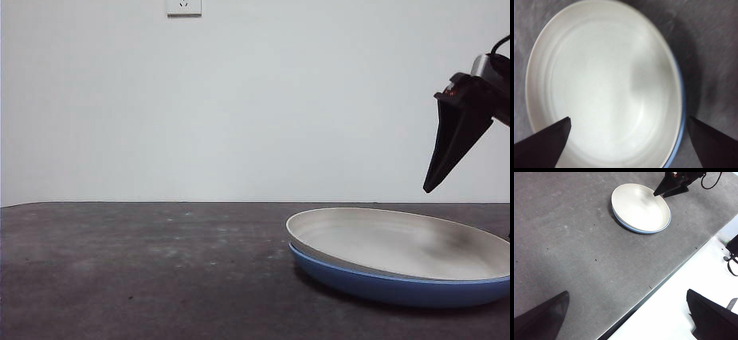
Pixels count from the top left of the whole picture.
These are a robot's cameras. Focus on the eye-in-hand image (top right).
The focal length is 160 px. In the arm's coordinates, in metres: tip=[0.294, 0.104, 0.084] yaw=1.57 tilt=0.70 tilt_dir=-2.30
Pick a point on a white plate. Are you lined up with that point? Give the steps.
White plate: at (605, 84)
Spot straight below the gripper: (655, 115)
Offset right in the picture ~ -0.066 m
Offset up in the picture ~ 0.034 m
Picture right, in the arm's axes = (cos(yaw), sin(yaw)) = (cos(1.57), sin(1.57)) = (0.001, 1.000)
Picture up, in the arm's axes = (-sin(yaw), cos(yaw)) = (-1.000, 0.001)
Move = offset right * picture right + offset up * picture up = -0.066 * (0.001, 1.000) + 0.034 * (-1.000, 0.001) = (-0.034, -0.066) m
Target = tip + move = (0.294, 0.104) + (-0.034, -0.066) = (0.260, 0.038) m
Length of the move = sqrt((-0.034)**2 + (-0.066)**2) = 0.074 m
Lined up (within 0.02 m)? 0.074 >= 0.02, so no
